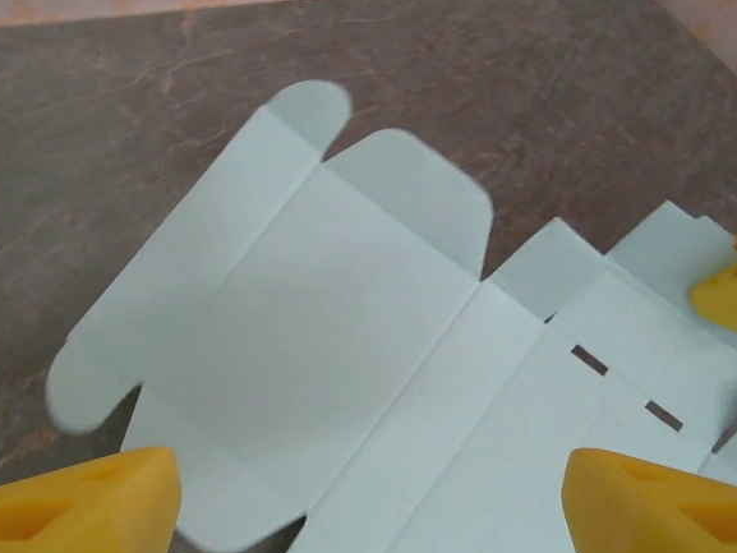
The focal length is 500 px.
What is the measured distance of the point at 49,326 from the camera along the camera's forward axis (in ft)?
0.874

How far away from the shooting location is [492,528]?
237 mm

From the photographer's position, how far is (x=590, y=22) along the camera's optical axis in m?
0.558

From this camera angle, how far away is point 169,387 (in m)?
0.242

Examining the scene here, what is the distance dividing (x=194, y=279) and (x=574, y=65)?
443 millimetres

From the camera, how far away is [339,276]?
253 millimetres

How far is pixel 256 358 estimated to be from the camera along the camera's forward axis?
0.245m

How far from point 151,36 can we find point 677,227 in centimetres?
39.3

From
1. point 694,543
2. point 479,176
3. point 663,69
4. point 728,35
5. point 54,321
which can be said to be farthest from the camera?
point 728,35

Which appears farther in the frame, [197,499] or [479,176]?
[479,176]

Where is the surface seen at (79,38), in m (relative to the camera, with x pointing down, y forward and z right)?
(-0.180, 0.379, -0.219)

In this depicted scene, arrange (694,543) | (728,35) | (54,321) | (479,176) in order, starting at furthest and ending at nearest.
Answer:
(728,35), (479,176), (54,321), (694,543)

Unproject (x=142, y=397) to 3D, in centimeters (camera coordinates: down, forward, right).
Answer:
(5.9, 24.1, -11.0)

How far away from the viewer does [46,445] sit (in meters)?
0.238

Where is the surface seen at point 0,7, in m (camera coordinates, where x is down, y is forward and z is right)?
(-0.201, 0.373, -0.274)

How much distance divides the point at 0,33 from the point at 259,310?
1.022ft

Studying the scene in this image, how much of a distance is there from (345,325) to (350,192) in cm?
6.8

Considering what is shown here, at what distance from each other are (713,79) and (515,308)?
48.4cm

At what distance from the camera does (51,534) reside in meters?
0.061

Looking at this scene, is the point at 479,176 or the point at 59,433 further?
the point at 479,176

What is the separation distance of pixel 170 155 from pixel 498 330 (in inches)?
9.66

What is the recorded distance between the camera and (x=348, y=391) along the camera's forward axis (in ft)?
0.800

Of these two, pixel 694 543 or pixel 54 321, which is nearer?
pixel 694 543
